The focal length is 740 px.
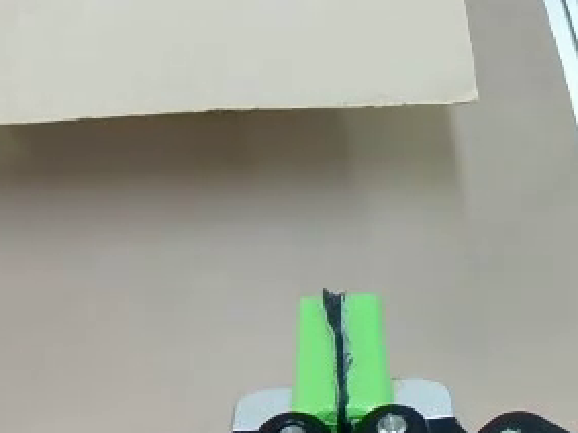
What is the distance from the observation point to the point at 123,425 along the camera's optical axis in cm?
38.9

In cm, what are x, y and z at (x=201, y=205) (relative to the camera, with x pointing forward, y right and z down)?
(43.2, -5.1, -0.6)

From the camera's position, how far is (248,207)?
433 mm

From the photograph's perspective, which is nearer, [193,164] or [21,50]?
[21,50]

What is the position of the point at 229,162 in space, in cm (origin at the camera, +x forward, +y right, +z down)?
(44.2, -3.6, -3.2)

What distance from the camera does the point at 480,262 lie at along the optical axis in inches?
16.72

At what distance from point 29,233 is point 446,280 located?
0.246 meters

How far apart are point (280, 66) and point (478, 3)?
199mm

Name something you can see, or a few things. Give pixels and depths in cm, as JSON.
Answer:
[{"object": "open brown carton", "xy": [170, 13], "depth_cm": 36.4}]

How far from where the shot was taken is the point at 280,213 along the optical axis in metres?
0.432

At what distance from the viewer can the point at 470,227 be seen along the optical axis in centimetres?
43.2

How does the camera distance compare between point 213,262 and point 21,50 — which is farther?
point 213,262

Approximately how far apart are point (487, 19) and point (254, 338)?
26.4 cm

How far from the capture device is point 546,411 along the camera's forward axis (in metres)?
0.396

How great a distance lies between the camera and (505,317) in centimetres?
41.4

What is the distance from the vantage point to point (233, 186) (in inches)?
17.20

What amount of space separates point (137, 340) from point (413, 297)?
0.514 ft
